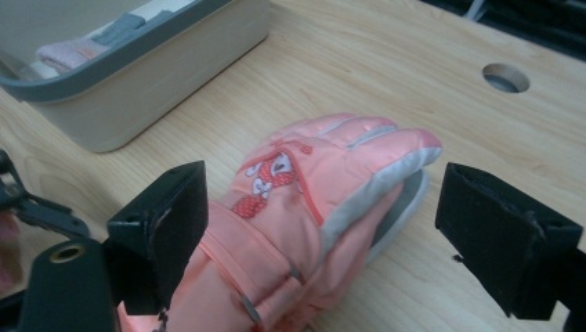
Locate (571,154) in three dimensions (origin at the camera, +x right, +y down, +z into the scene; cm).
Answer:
(25.9, -1.1, 27.7)

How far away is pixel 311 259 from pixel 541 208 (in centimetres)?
8.9

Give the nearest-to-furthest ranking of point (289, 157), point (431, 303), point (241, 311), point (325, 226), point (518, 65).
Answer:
point (241, 311) < point (325, 226) < point (289, 157) < point (431, 303) < point (518, 65)

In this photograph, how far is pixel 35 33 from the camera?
317 millimetres

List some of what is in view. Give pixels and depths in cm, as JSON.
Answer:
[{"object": "glove", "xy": [311, 208], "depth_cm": 15.0}]

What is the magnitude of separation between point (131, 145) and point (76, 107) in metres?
0.06

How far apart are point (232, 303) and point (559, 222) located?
10.3 centimetres

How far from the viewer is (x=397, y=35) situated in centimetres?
37.5

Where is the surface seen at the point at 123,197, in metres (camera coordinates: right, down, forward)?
(-0.139, 0.026, 0.246)

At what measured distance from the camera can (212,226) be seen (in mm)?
135

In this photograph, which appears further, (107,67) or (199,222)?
(107,67)

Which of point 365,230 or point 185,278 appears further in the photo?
point 365,230

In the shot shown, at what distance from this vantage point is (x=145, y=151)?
272mm

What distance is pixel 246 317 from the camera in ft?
0.38

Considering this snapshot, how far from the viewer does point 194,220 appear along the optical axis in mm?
86

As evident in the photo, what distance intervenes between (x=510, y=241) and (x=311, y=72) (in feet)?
0.96

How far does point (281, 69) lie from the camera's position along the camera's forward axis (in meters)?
0.34

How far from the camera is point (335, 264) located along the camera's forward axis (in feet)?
0.48
